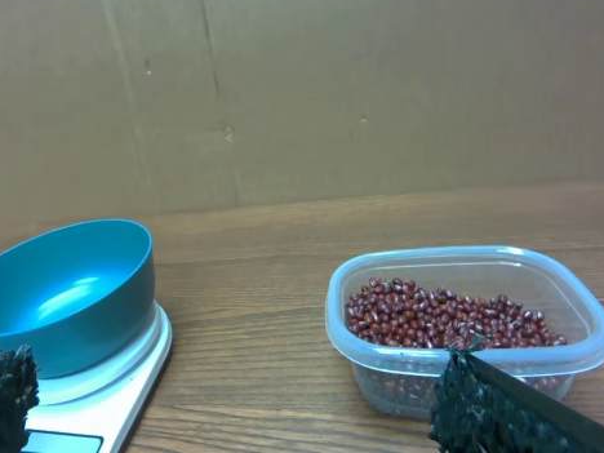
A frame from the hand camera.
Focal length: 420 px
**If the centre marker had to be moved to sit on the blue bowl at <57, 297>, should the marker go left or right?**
left

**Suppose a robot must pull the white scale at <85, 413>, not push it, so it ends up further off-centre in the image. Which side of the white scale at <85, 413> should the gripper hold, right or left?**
left

